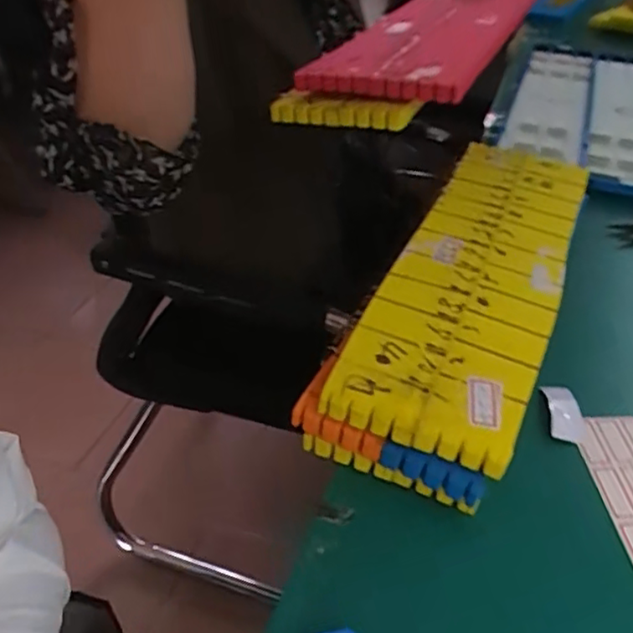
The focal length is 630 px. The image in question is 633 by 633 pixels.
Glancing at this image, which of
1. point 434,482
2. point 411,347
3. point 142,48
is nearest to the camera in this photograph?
point 434,482

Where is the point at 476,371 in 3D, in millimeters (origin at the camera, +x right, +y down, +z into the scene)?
(85, 29, 336)

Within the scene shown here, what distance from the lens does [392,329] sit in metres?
0.359

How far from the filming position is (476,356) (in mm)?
346

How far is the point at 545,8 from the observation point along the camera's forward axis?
107.2 cm

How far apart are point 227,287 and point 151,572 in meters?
0.585

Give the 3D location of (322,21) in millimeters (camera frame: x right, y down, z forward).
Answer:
(6, -296, 632)

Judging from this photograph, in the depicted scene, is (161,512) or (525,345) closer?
(525,345)

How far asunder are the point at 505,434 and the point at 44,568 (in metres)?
0.224

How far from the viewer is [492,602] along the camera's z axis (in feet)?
0.908

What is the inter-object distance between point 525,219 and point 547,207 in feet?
0.090

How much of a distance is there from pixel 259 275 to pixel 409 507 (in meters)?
0.466

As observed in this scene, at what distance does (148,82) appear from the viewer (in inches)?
29.30

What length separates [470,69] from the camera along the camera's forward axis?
43.4cm

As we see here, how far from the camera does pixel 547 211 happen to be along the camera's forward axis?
474 millimetres

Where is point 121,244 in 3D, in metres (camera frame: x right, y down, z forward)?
(-0.220, -0.081, 0.714)

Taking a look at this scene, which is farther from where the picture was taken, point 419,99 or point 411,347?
point 419,99

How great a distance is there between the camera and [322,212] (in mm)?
777

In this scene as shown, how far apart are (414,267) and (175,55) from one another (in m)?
0.385

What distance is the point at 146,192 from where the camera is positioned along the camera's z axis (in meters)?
0.472

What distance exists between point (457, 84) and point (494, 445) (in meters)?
0.239

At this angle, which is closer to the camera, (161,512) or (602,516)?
(602,516)

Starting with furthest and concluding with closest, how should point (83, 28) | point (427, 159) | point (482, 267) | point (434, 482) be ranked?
point (427, 159), point (83, 28), point (482, 267), point (434, 482)
